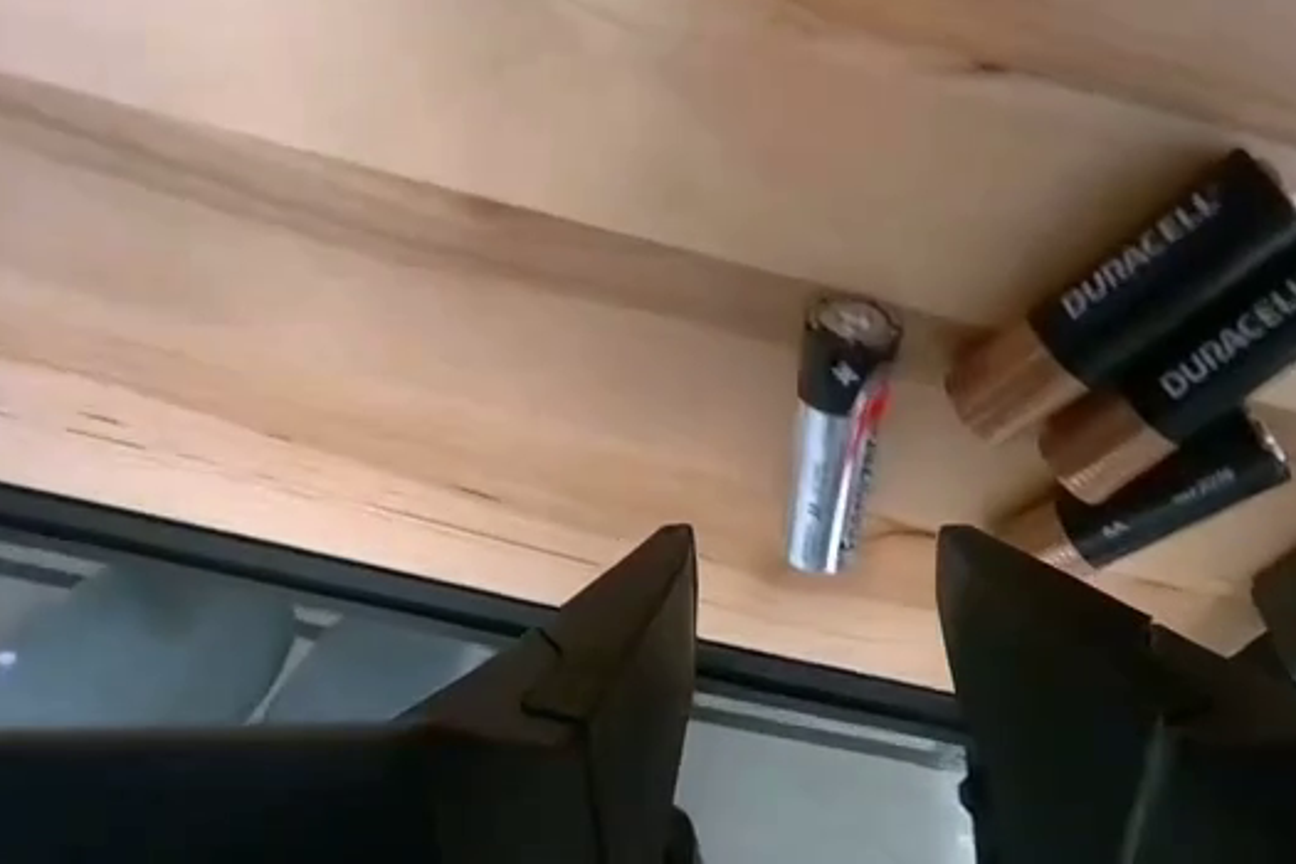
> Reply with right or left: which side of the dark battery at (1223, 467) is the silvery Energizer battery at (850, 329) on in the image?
left
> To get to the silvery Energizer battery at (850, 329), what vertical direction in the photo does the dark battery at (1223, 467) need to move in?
up
